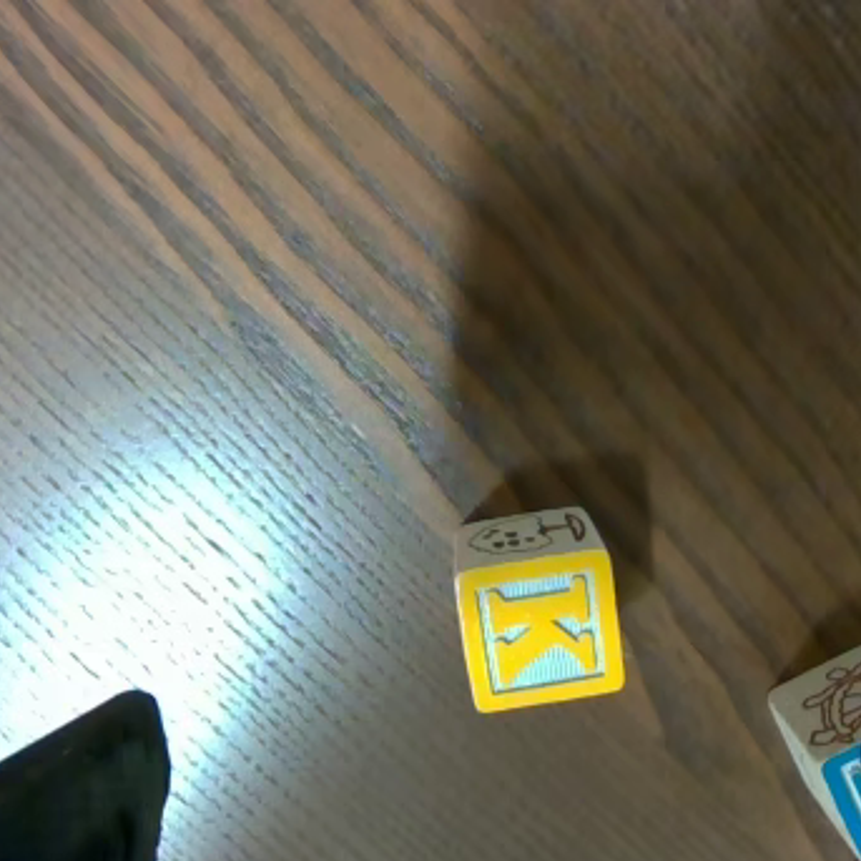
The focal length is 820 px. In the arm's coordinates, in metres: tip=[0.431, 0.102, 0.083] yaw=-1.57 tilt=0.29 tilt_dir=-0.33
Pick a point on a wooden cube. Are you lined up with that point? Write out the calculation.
Wooden cube: at (535, 586)
Where the gripper would land: (475, 575)
Error right in the image ≈ 0.011 m
Error up in the image ≈ -0.002 m
Image right, in the arm's axes = (cos(yaw), sin(yaw)) = (cos(-1.57), sin(-1.57)) = (0.001, -1.000)
Image up, in the arm's axes = (-sin(yaw), cos(yaw)) = (1.000, 0.001)
Move = error right · image right + error up · image up = 0.011 · (0.001, -1.000) + (-0.002) · (1.000, 0.001) = (-0.002, -0.011) m
Goal = tip + move = (0.431, 0.102) + (-0.002, -0.011) = (0.429, 0.091) m
Distance to move = √((-0.002)² + (-0.011)²) = 0.011 m
Lined up (within 0.02 m)? 0.011 < 0.02, so yes
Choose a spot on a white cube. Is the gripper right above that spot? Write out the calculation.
White cube: at (824, 704)
Where the gripper would land: (475, 575)
Error right in the image ≈ 0.080 m
Error up in the image ≈ -0.038 m
Image right, in the arm's axes = (cos(yaw), sin(yaw)) = (cos(-1.57), sin(-1.57)) = (0.001, -1.000)
Image up, in the arm's axes = (-sin(yaw), cos(yaw)) = (1.000, 0.001)
Move = error right · image right + error up · image up = 0.080 · (0.001, -1.000) + (-0.038) · (1.000, 0.001) = (-0.038, -0.080) m
Goal = tip + move = (0.431, 0.102) + (-0.038, -0.080) = (0.393, 0.022) m
Distance to move = √((-0.038)² + (-0.080)²) = 0.089 m
Lined up (within 0.02 m)? 0.089 ≥ 0.02, so no
